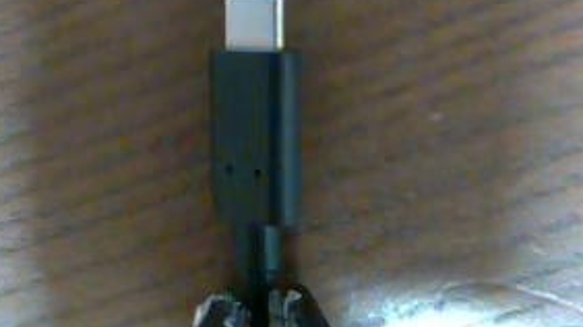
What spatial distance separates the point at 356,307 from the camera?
9.9cm

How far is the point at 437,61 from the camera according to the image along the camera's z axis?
90 millimetres

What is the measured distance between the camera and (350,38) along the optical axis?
0.292ft

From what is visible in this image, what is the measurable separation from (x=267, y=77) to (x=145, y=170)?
2.3 cm

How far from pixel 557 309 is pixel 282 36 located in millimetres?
54

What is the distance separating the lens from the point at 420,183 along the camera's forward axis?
94mm

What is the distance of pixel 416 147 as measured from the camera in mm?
93

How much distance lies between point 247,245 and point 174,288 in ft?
0.043

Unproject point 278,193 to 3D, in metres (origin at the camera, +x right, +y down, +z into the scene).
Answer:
(-0.002, 0.004, 0.089)

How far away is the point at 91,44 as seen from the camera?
0.089 metres

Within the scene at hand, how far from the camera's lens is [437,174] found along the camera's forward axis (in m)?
0.094

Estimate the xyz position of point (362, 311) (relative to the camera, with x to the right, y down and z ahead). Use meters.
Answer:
(0.010, 0.021, 0.099)

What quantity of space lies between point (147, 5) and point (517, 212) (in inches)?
2.27

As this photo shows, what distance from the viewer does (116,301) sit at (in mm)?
99

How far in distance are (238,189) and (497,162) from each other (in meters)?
0.035

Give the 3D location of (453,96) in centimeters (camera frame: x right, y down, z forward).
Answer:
(2.1, -0.9, 9.1)

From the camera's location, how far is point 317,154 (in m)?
0.093
